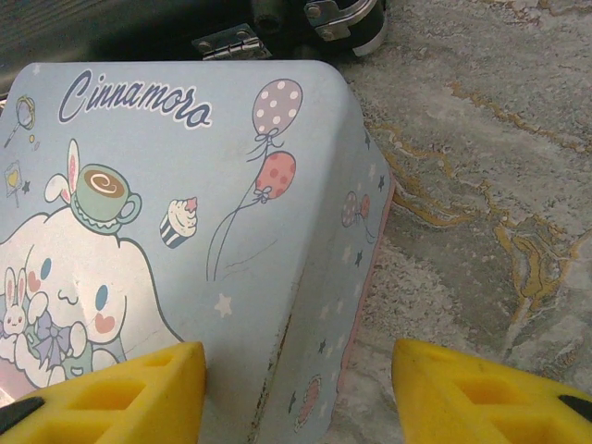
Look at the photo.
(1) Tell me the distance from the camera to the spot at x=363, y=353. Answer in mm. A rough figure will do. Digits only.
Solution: 149
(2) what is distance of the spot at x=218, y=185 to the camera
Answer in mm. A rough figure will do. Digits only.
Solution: 103
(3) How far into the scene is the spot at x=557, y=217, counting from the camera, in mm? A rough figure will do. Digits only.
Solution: 129
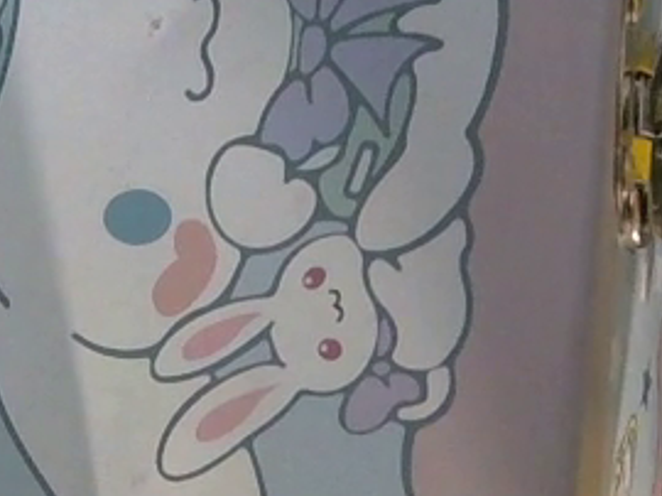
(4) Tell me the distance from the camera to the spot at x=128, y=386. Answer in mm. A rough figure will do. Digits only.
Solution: 95
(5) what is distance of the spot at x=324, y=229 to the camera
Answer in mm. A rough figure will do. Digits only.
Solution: 87
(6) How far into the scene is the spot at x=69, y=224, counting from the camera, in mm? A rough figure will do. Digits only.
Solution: 100
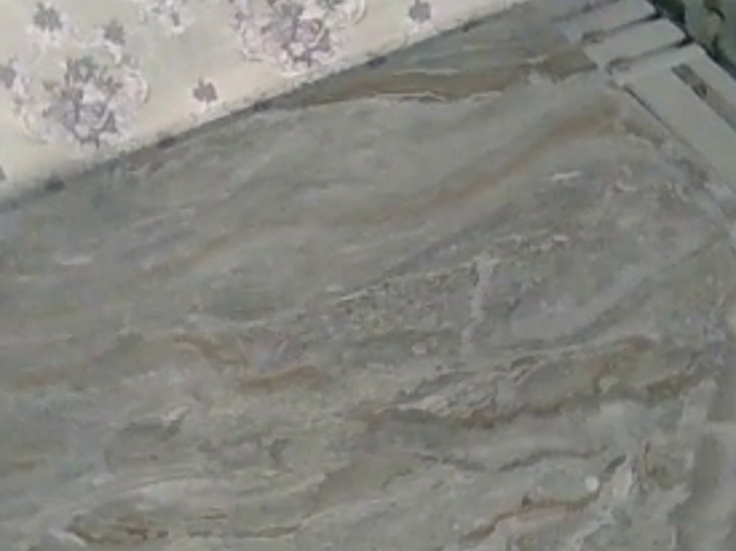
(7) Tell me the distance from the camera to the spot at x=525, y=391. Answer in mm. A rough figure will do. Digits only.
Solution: 371
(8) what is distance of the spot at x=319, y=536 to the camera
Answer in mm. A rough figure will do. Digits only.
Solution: 342
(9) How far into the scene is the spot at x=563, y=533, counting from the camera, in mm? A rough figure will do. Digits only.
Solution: 327
